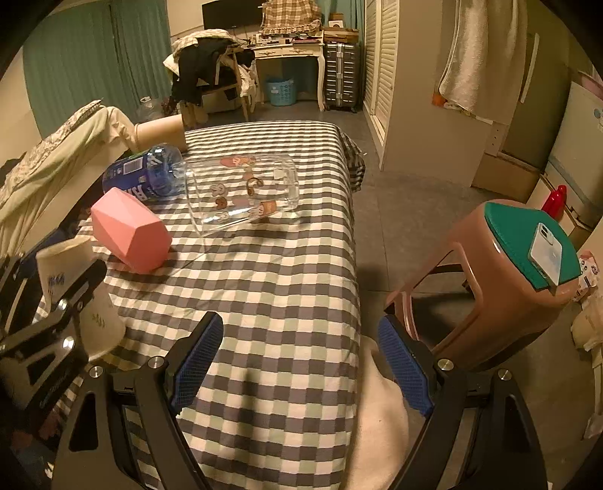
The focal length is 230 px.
Input: How far would I have to move to get from the spot at (235, 232) to the spot at (217, 262) in a straight line? (in cm) Leave out the unit.
Output: 3.6
Input: what is distance of the spot at (381, 419) to the camera
(in cm) Leave out the unit.
Output: 15.0
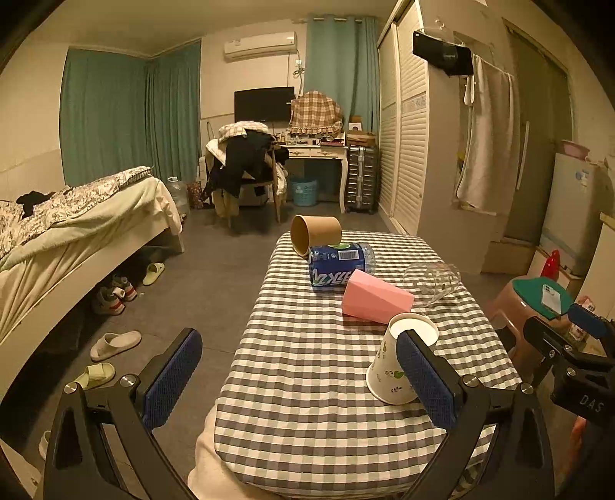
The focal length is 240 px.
Input: How far would I have to move to get from the spot at (174, 304) to the spot at (235, 132) in a straight line? (in cm) Leave out the unit.
Output: 121.6
Input: what is distance of the spot at (174, 304) to the camera
(in cm) Leave out the unit.
Output: 113.1
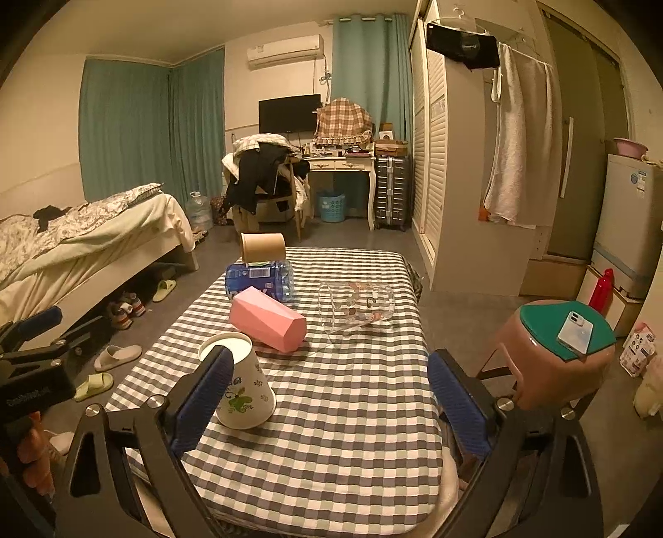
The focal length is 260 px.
Input: How far would I have to move to get from the spot at (140, 365) to the spot at (337, 140) in a straight line? (in cm) Leave out the unit.
Output: 253.0
Input: what is distance of the spot at (173, 211) to the camera
(in cm) Leave out the unit.
Output: 139.8
